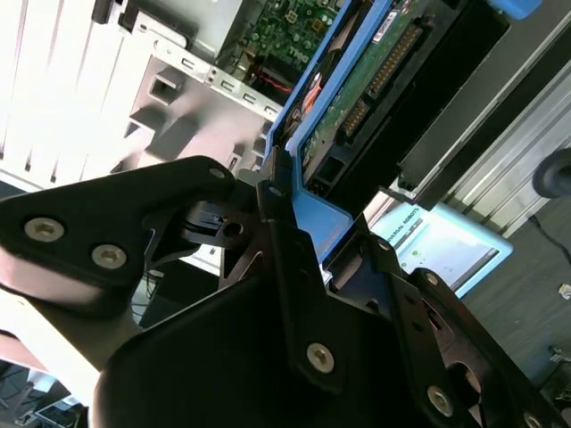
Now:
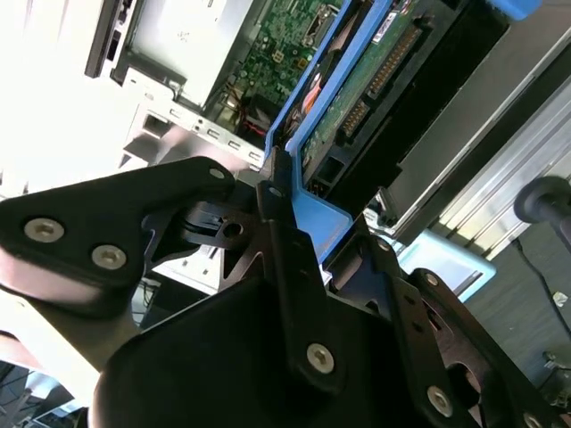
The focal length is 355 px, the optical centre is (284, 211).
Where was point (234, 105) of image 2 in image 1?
[246, 65]
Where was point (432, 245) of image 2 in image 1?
[446, 222]
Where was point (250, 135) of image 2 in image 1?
[266, 88]
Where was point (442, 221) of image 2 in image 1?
[457, 196]
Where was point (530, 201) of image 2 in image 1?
[549, 175]
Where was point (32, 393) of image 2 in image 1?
[34, 387]
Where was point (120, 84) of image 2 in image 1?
[130, 30]
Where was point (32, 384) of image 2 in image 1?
[34, 378]
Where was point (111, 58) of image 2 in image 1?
[119, 2]
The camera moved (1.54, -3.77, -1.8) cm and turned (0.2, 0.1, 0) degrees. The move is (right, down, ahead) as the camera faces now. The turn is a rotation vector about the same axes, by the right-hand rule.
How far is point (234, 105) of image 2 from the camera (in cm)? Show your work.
Same point in image 1: (246, 65)
Lens distortion: small
Without the rotation = (246, 65) rotated by (-0.2, -0.1, 0) degrees = (245, 66)
Shift in y = 66 - 105 = -39 px
Pixels from centre = 66 - 211 = -145 px
Depth = (focal length × move down - pixels from centre × move ahead) / shift = (355 × (-3.77) - (-145) × (-1.8)) / (-39) = (-1338.35 - 261) / (-39) = -1599.35 / (-39) = 41.0 cm
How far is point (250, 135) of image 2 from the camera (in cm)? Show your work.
Same point in image 1: (266, 88)
Lens distortion: small
Without the rotation = (266, 88) rotated by (-0.2, -0.1, 0) degrees = (265, 89)
Shift in y = 89 - 135 = -46 px
Pixels from centre = 89 - 211 = -122 px
Depth = (focal length × move down - pixels from centre × move ahead) / shift = (355 × (-3.77) - (-122) × (-1.8)) / (-46) = (-1338.35 - 219.6) / (-46) = -1557.95 / (-46) = 33.9 cm
